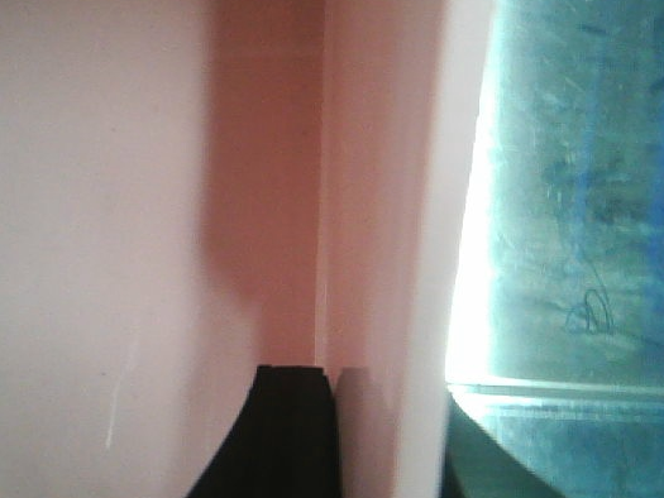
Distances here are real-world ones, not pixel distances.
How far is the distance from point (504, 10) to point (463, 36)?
0.179 m

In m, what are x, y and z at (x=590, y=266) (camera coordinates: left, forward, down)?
(-0.095, 0.232, 0.006)

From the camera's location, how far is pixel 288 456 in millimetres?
83

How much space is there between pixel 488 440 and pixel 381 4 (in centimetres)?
6.9

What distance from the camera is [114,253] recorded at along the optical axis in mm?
177

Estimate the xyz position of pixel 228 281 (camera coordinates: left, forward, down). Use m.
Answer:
(0.030, 0.181, 0.009)

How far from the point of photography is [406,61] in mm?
80

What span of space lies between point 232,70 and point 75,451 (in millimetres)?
119

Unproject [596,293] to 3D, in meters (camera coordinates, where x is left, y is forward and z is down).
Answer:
(-0.097, 0.230, 0.017)

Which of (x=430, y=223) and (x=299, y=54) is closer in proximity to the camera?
(x=430, y=223)

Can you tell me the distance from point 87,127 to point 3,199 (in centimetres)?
3.0

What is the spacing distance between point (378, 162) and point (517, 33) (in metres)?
0.165

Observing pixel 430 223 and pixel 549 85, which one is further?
pixel 549 85

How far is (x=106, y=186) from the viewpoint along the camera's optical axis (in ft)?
0.575

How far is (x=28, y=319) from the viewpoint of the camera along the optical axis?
178 mm

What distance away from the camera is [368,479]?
0.241 ft

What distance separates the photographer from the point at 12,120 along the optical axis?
17.1cm

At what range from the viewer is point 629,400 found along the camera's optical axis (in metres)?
0.228

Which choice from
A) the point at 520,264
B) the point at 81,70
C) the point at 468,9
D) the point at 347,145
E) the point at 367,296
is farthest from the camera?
the point at 520,264

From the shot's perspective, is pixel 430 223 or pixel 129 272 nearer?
pixel 430 223

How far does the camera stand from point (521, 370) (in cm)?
22.6

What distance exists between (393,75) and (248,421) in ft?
0.177

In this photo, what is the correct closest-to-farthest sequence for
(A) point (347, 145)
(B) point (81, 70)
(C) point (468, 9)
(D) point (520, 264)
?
(C) point (468, 9) → (A) point (347, 145) → (B) point (81, 70) → (D) point (520, 264)
